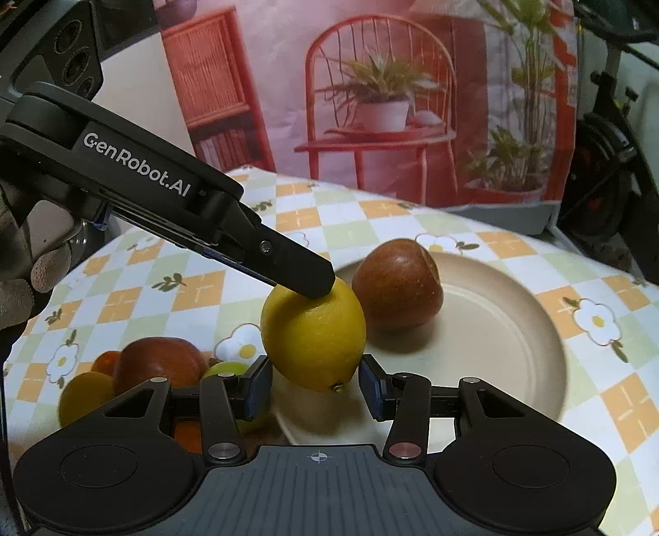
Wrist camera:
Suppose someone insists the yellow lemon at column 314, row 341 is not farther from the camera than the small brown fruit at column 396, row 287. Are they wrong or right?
right
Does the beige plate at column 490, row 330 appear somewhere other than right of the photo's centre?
no
